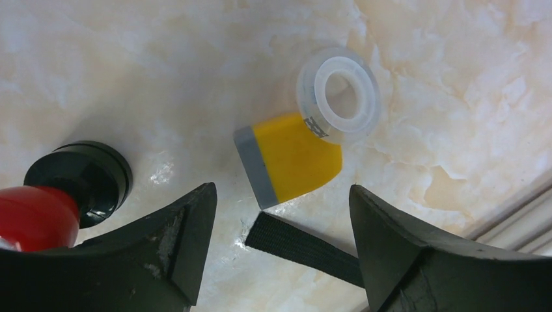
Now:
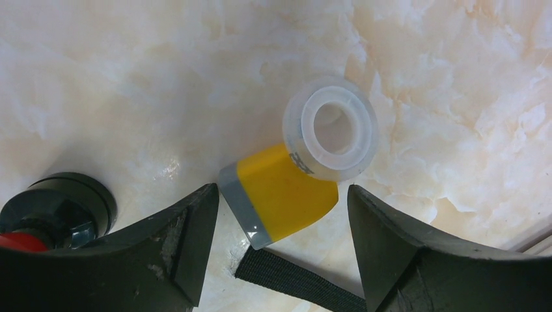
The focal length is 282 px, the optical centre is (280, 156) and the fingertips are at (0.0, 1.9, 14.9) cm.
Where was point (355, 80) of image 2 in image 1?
[356, 52]
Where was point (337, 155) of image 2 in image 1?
[347, 119]
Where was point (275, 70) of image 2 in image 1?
[283, 42]
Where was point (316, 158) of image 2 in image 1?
[329, 121]
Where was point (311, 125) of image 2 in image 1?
[323, 92]
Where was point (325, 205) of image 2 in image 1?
[330, 170]
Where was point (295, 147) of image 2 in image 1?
[310, 113]
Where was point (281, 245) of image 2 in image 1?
[289, 211]
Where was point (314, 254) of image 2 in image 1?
[320, 221]
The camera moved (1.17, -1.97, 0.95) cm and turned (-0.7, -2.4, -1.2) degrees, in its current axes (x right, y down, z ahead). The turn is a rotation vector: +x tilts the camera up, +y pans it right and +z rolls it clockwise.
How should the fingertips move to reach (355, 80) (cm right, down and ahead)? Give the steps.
Match in image 1: (356, 52)
Lens distortion: small
Corrected for the turn = (356, 52) rotated by (0.7, 2.4, 1.2) degrees = (371, 49)
Shift in y = 49 − 80 = -31 px
Pixels from centre = 49 − 156 = -107 px
Depth = (focal length × move down − pixels from centre × move ahead) / shift = (282 × (-1.97) − (-107) × 0.95) / (-31) = (-555.54 − (-101.65)) / (-31) = -453.89 / (-31) = 14.6 cm
Right of the camera = (x − centre x) × depth / focal length = (355 − 280) × 14.6 / 282 = 3.9 cm
Down from the camera = (y − centre y) × depth / focal length = (80 − 156) × 14.6 / 282 = -3.9 cm
From the fingertips = (right, down, depth) − fingertips = (3.9, -3.9, 14.6) − (0.0, 1.9, 14.9) = (3.9, -5.8, -0.3) cm
Between the fingers? no
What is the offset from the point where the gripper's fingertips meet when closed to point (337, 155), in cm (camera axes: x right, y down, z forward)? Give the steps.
Match in image 1: (347, 119)
Lens distortion: small
Corrected for the turn = (347, 119) rotated by (0.7, 2.4, 1.2) degrees = (361, 117)
Shift in y = 117 − 155 = -38 px
Pixels from centre = 117 − 156 = -39 px
Depth = (focal length × move down − pixels from centre × move ahead) / shift = (282 × (-1.97) − (-39) × 0.95) / (-38) = (-555.54 − (-37.05)) / (-38) = -518.49 / (-38) = 13.6 cm
Right of the camera = (x − centre x) × depth / focal length = (337 − 280) × 13.6 / 282 = 2.7 cm
Down from the camera = (y − centre y) × depth / focal length = (155 − 156) × 13.6 / 282 = 0.0 cm
From the fingertips = (right, down, depth) − fingertips = (2.7, 0.0, 13.6) − (0.0, 1.9, 14.9) = (2.7, -1.9, -1.3) cm
Between the fingers? no
